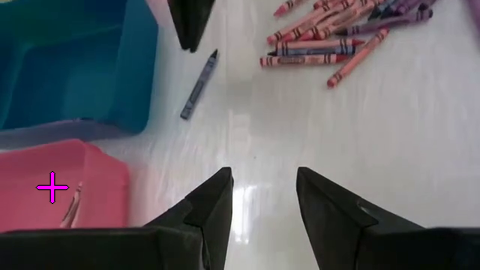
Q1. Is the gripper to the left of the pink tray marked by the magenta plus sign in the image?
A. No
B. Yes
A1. A.

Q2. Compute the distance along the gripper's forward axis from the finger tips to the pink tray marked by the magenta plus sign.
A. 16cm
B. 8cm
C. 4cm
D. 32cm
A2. A.

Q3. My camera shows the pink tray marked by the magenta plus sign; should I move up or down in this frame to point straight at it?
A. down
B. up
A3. A.

